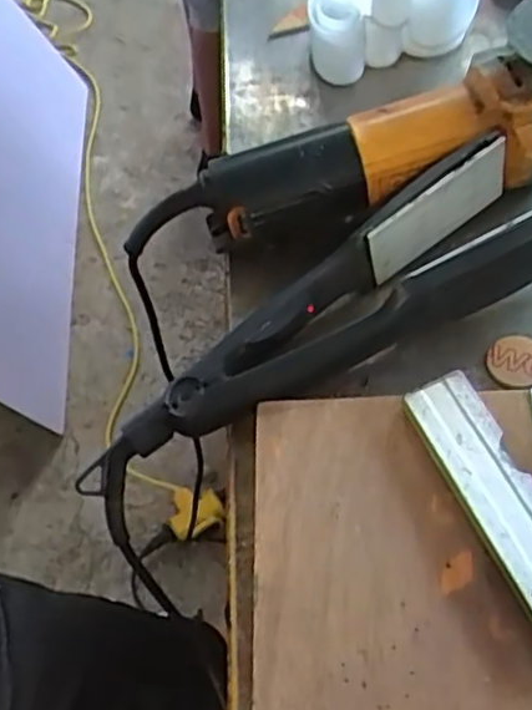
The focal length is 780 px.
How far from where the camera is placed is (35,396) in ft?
4.498

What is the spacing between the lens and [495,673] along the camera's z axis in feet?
1.085

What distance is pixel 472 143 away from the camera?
447mm

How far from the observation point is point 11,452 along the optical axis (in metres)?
1.289

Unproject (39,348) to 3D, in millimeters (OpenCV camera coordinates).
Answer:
(-404, -12, 1413)

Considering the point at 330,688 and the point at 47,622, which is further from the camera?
the point at 47,622

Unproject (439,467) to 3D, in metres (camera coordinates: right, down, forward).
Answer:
(0.085, 0.056, 0.378)

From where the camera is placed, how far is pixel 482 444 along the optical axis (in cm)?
37.6

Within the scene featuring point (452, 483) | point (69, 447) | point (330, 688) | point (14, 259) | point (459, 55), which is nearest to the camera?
point (330, 688)

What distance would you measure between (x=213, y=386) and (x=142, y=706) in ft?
0.633

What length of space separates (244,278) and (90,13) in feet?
5.551

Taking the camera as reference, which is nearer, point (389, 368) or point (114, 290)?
point (389, 368)

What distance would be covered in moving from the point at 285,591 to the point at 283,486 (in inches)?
2.14

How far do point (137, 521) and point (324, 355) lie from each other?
2.794 feet

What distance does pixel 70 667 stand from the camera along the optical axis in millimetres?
454

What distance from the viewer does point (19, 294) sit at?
144.8cm

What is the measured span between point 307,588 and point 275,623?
0.021m

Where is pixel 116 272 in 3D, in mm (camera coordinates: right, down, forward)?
(-282, -156, 1489)

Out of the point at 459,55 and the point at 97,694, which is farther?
the point at 459,55

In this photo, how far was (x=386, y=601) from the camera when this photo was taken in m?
0.351

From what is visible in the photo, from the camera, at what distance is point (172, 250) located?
60.20 inches

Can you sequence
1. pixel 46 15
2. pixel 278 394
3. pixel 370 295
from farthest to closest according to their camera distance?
pixel 46 15
pixel 370 295
pixel 278 394

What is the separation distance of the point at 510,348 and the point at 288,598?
0.629 ft
